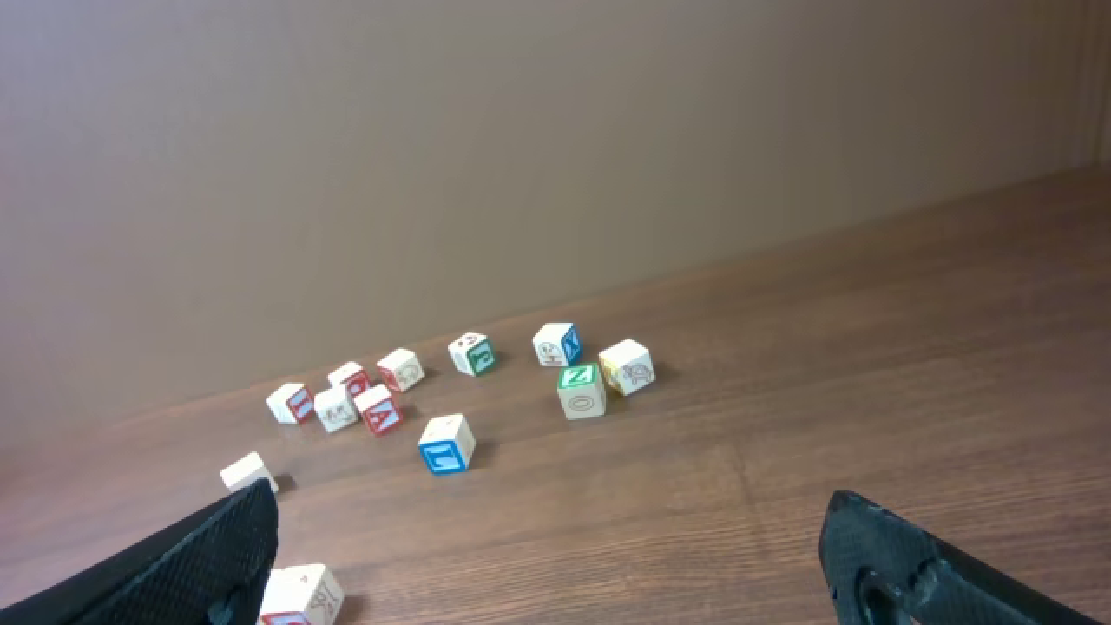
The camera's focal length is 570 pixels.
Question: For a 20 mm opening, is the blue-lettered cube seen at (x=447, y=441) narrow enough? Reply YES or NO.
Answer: NO

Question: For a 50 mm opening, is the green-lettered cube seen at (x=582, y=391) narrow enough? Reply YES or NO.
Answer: YES

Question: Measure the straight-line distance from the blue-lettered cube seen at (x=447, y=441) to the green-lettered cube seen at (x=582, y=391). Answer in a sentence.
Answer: It comes to 107 mm.

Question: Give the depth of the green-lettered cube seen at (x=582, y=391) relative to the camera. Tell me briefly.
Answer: Roughly 428 mm from the viewpoint.

